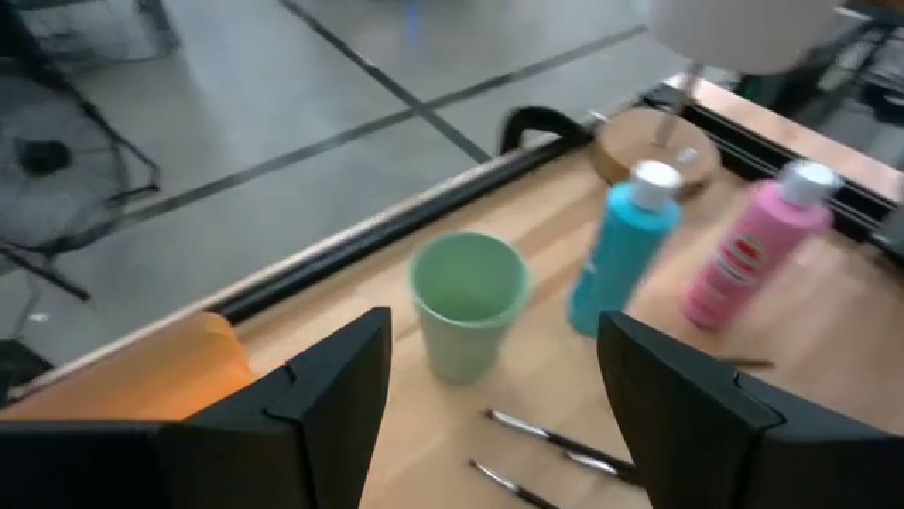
Tell me whether the jaws would still fall short of the green cup located at 466,300 once pushed 50 centimeters along their axis. (yes/no)
No
